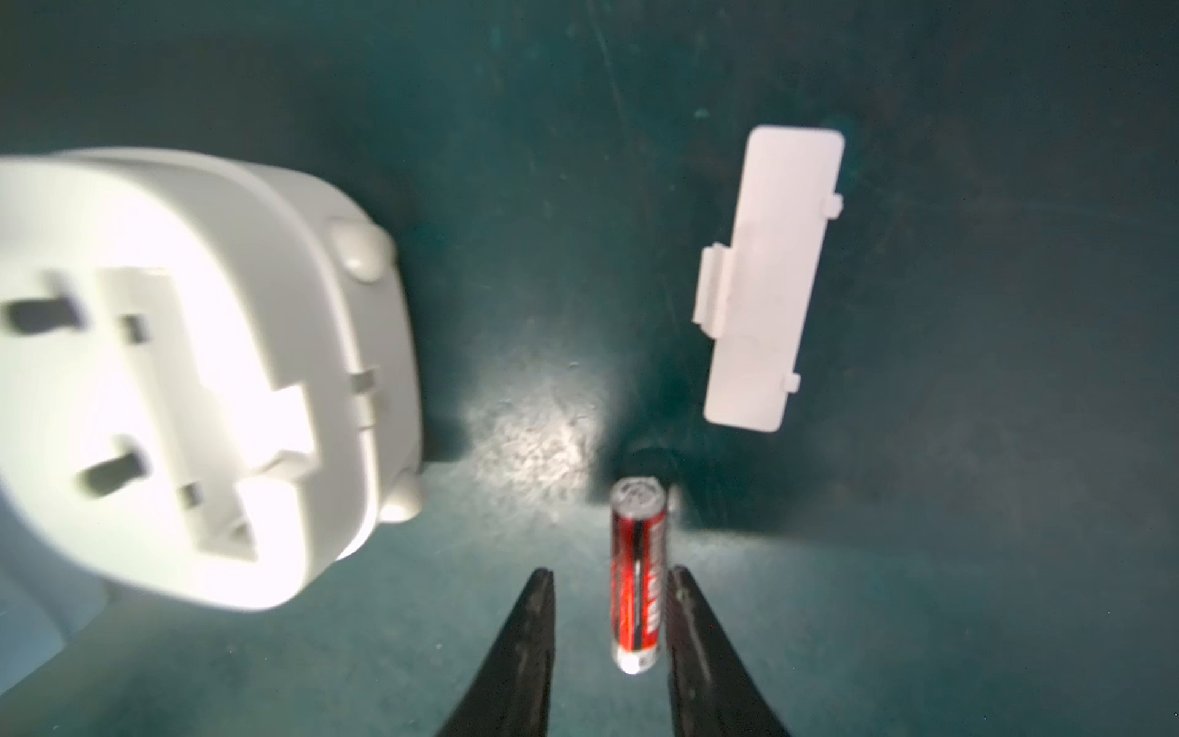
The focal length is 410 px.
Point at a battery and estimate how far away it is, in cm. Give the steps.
Location: (638, 573)
Endpoints: (638, 476), (638, 672)
Apparent size = 672 - 476 = 196 px
Actual size ≈ 4.9 cm
Distance = focal length * actual size / apparent size = 410 * 4.9 / 196 = 10.3 cm
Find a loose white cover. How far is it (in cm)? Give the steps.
Location: (766, 287)
Endpoints: (701, 259), (812, 286)
Apparent size = sqrt((812 - 701)^2 + (286 - 259)^2) = 114 px
Actual size ≈ 2.4 cm
Distance = focal length * actual size / apparent size = 410 * 2.4 / 114 = 8.6 cm
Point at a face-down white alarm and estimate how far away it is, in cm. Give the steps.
Location: (190, 382)
Endpoints: (212, 156), (212, 606)
Apparent size = 606 - 156 = 450 px
Actual size ≈ 8.9 cm
Distance = focal length * actual size / apparent size = 410 * 8.9 / 450 = 8.1 cm
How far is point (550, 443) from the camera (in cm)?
11.1
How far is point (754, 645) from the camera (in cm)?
11.8
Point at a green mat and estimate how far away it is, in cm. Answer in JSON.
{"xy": [958, 573], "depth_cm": 9.8}
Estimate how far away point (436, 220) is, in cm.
10.1
